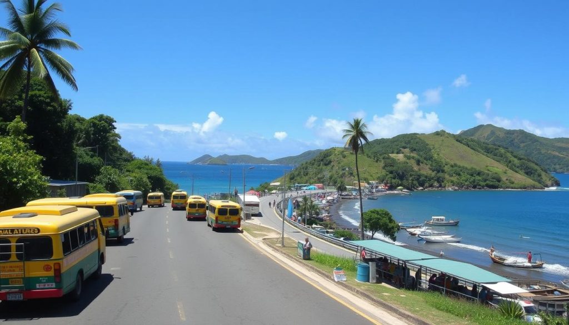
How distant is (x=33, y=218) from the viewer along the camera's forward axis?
11.6 metres

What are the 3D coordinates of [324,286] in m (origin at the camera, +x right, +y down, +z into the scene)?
(1.42, 4.38, 15.30)

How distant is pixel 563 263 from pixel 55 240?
68.0m

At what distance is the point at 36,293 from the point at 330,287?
9.05 metres

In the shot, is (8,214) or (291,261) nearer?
(8,214)

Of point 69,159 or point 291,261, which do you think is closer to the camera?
point 291,261

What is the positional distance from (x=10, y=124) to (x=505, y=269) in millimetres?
55134

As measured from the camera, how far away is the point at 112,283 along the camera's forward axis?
14.7 metres

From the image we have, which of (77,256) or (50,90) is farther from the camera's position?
(50,90)

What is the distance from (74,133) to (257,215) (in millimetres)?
26722

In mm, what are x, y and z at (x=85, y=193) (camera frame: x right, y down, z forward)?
(-25346, 3959, 55250)

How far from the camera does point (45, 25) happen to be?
95.6ft

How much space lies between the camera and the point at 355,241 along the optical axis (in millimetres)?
20859

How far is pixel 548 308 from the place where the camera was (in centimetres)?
2317

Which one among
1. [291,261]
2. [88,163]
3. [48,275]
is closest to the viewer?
[48,275]

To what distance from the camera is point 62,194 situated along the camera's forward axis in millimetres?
38688

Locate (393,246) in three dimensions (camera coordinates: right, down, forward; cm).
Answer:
(521, 401, 2073)

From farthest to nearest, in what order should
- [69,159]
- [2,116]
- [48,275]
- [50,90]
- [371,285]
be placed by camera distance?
1. [69,159]
2. [2,116]
3. [50,90]
4. [371,285]
5. [48,275]

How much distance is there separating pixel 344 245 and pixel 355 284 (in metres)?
17.1

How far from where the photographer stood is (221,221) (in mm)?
33156

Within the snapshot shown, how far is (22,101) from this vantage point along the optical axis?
46.7 m

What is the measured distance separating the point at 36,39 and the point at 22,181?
12106 mm

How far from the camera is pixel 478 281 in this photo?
50.4 feet
